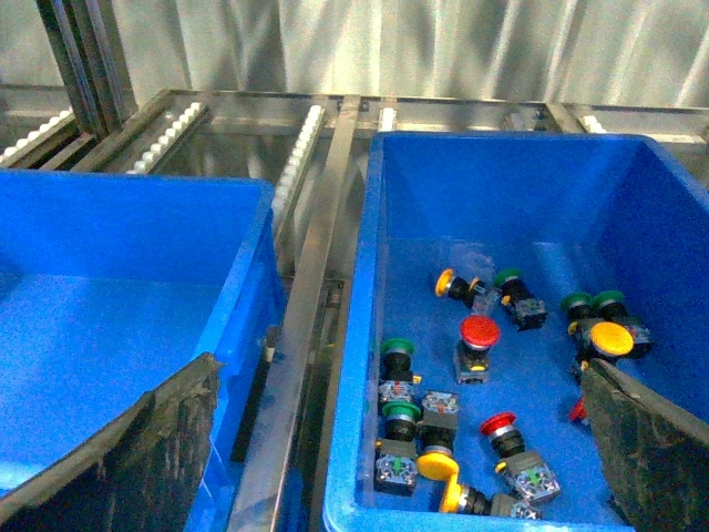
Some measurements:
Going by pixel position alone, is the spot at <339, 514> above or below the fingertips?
below
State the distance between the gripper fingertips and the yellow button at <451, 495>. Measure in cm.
32.0 cm
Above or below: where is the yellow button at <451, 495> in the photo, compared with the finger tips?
below
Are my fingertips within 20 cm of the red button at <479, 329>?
no
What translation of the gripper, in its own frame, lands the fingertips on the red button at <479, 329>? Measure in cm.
12.6 cm right; 22.2 cm down; 30.4 cm forward
